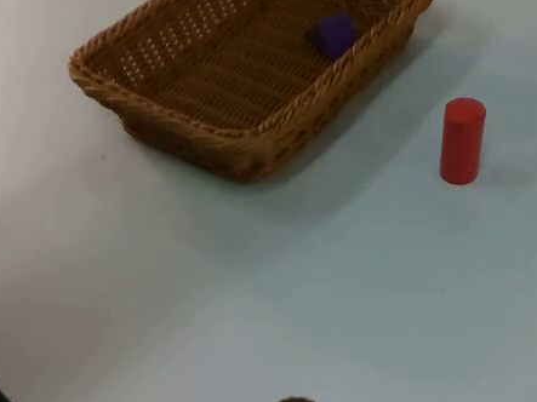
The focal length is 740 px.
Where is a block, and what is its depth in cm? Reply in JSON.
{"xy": [335, 34], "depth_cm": 64.4}
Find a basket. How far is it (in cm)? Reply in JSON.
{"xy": [246, 139], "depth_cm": 49.9}
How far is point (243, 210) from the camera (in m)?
0.550
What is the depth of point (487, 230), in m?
0.530
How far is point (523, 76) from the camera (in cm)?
64.9
